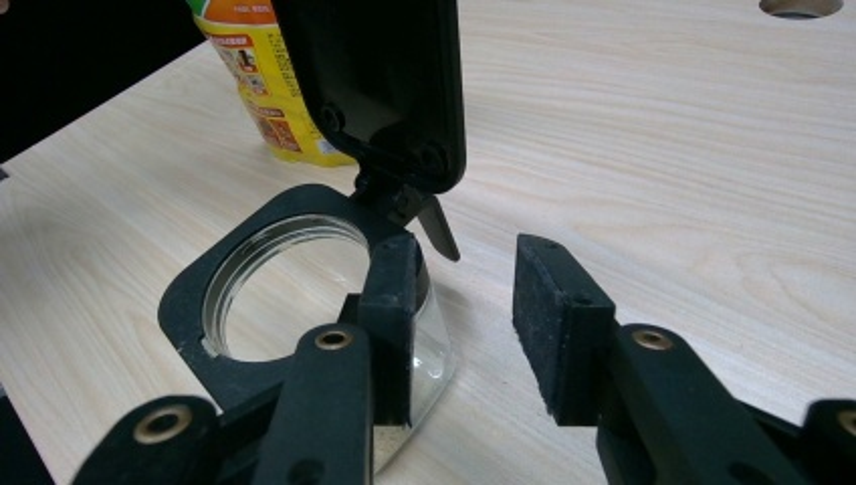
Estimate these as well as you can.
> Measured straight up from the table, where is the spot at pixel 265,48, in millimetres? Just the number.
88
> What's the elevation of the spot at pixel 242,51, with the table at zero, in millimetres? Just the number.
85
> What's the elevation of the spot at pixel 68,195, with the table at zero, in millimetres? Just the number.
0
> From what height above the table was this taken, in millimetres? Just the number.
186
